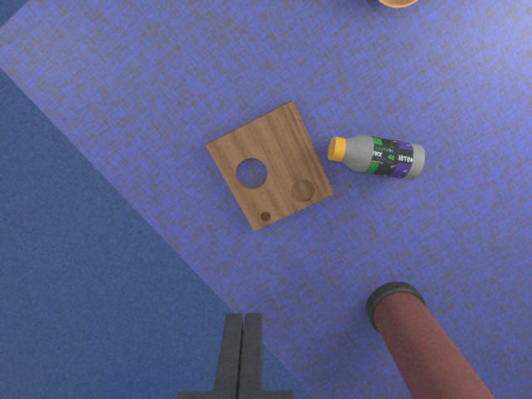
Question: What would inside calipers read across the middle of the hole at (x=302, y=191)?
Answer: 0.032 m

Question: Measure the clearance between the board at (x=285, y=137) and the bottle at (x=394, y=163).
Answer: 0.012 m

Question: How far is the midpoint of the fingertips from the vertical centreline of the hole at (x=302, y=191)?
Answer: 0.077 m

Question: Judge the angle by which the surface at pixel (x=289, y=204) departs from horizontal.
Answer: 0 deg

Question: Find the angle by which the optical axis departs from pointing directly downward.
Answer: 20 deg

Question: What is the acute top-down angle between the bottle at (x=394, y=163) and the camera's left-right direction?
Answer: 10 deg

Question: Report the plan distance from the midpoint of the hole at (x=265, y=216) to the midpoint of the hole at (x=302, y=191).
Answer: 0.061 m

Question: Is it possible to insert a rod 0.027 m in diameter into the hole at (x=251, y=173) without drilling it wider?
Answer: yes

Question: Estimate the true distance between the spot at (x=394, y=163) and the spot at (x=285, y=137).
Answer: 0.138 m

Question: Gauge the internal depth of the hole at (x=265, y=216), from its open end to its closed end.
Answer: 0.009 m

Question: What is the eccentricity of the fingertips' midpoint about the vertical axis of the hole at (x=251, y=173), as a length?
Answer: 0.007 m

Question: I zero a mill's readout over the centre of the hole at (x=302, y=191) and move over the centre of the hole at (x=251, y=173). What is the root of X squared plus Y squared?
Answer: 0.073 m

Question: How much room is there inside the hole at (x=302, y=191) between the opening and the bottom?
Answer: 0.006 m

